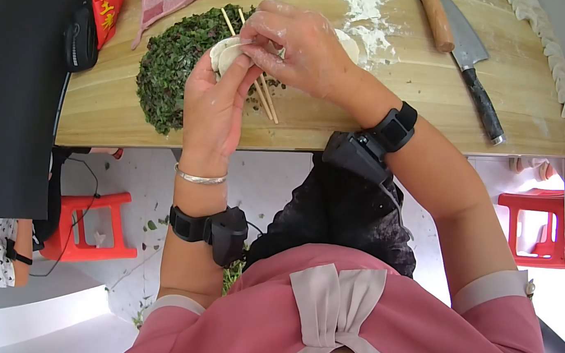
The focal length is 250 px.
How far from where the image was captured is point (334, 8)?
32.1 centimetres

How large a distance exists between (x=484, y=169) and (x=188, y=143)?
1216 millimetres

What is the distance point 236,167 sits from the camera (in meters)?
1.064

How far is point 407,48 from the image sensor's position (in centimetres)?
30.1

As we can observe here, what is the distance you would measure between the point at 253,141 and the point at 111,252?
1063 millimetres

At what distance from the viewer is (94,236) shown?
112.5 centimetres

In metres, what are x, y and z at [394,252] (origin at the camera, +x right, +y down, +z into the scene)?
(0.205, 0.142, 0.419)

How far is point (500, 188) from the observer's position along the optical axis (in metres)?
0.865

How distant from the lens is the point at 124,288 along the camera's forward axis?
3.699 ft

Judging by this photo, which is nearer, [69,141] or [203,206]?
[203,206]

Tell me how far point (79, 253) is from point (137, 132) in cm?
81.1

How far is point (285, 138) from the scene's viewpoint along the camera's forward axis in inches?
12.61

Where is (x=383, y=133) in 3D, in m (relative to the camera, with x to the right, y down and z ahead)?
(0.102, -0.041, 0.236)

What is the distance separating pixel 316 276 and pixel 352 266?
0.314 feet

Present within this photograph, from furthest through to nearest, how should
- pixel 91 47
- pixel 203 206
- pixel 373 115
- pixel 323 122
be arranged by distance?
pixel 91 47 → pixel 323 122 → pixel 203 206 → pixel 373 115

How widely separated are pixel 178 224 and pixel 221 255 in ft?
0.197

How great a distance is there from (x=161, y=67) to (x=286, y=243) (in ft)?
1.209

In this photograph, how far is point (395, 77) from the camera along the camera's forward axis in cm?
30.1

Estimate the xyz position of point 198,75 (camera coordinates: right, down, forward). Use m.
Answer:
(-0.088, -0.105, 0.240)

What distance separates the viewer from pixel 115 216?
0.989 m

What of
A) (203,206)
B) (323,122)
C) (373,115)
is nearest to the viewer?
(373,115)

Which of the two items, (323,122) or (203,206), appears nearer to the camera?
(203,206)

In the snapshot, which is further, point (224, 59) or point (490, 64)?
point (490, 64)
